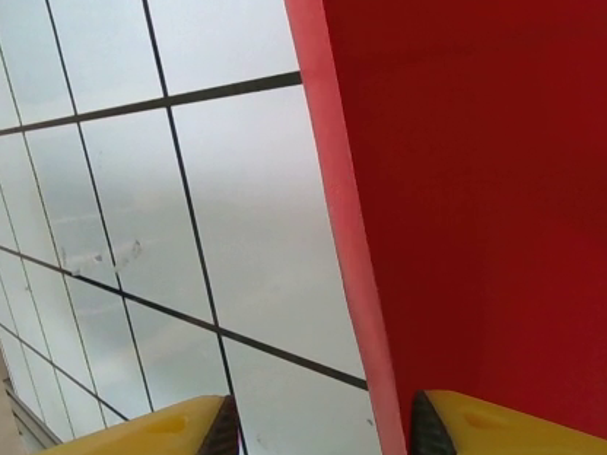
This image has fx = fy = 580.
[request] distance camera the paper @ x=502, y=145
(Unit: inches)
[reply] 5.0 inches.
[request] What's the difference between how far the point at x=326, y=110 is and how far the point at x=143, y=454 is from the camera in inches?
[reply] 3.7 inches.
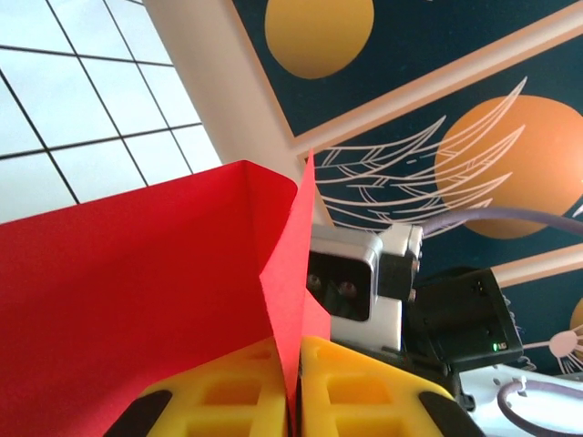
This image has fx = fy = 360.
[request] distance camera the point at x=77, y=127
(Unit: inches)
[reply] 14.7 inches.
[request] What's the difference between how far the point at x=518, y=262 is and how far the point at x=393, y=276 is from the camera in inches?
[reply] 17.5 inches.
